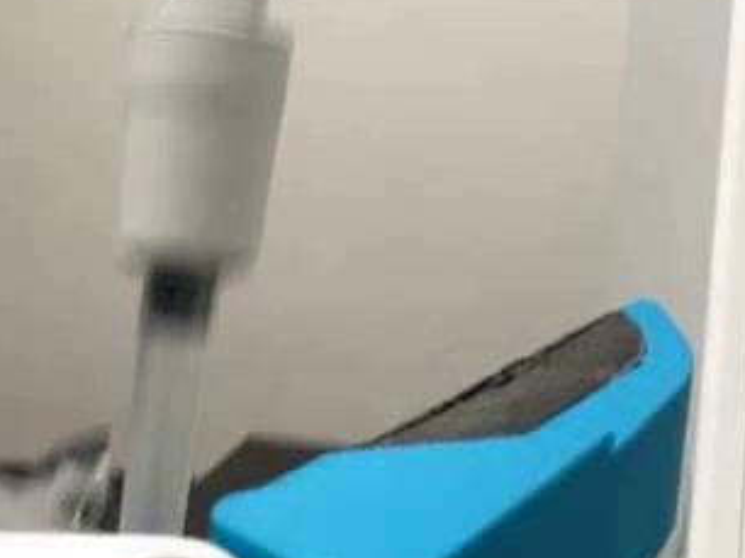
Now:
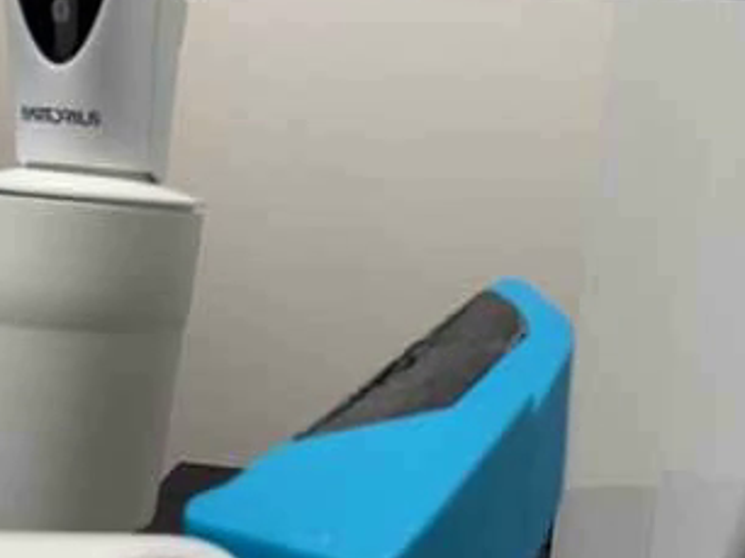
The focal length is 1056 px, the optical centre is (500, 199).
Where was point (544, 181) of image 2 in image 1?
[592, 190]
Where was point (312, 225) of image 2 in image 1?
[380, 238]
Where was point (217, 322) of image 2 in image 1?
[294, 331]
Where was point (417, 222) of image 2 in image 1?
[476, 233]
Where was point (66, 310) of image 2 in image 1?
[210, 108]
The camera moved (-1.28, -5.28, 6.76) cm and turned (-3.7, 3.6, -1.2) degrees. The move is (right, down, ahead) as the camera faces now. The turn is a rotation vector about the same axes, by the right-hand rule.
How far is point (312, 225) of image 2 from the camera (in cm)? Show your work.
Same point in image 1: (380, 238)
Lens distortion: small
With the camera's turn undone = (380, 238) rotated by (3.7, -3.6, 1.2) degrees = (312, 167)
Shift in y = 167 - 225 = -58 px
Pixels from centre = 167 - 199 = -32 px
Depth = (focal length * move down - pixels from centre * move ahead) / shift = (1056 * (-5.28) - (-32) * 6.76) / (-58) = (-5575.68 - (-216.32)) / (-58) = -5359.36 / (-58) = 92.4 cm
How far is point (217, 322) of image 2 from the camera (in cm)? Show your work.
Same point in image 1: (294, 331)
Lens distortion: small
With the camera's turn undone = (294, 331) rotated by (3.7, -3.6, 1.2) degrees = (224, 259)
Shift in y = 259 - 322 = -63 px
Pixels from centre = 259 - 199 = 60 px
Depth = (focal length * move down - pixels from centre * move ahead) / shift = (1056 * (-5.28) - 60 * 6.76) / (-63) = (-5575.68 - 405.6) / (-63) = -5981.28 / (-63) = 94.9 cm
